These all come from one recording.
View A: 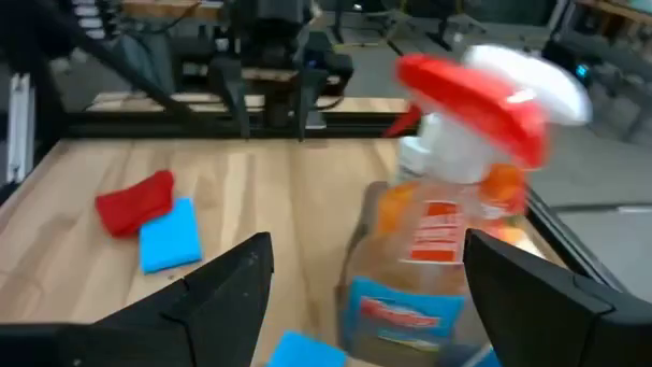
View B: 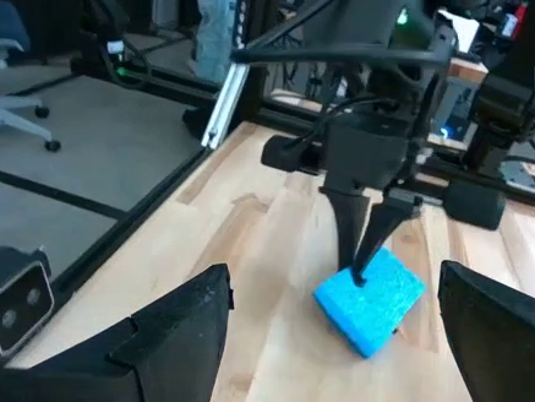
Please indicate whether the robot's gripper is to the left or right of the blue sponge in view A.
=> right
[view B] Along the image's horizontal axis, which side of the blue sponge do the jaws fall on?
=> left
